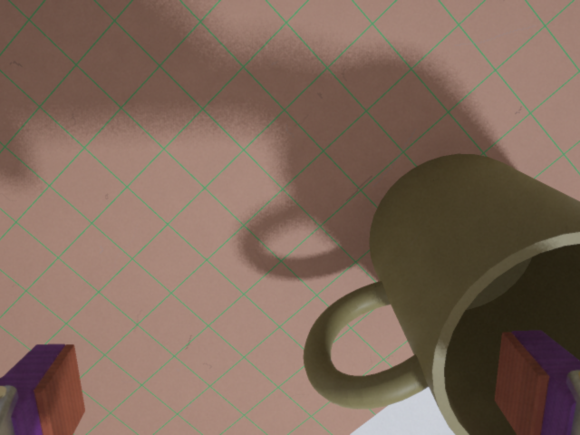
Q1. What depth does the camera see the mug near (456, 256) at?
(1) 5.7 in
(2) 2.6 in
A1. (1)

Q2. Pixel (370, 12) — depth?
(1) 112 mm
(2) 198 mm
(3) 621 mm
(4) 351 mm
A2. (2)

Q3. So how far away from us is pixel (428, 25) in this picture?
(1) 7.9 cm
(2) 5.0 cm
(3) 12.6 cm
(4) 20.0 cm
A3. (4)

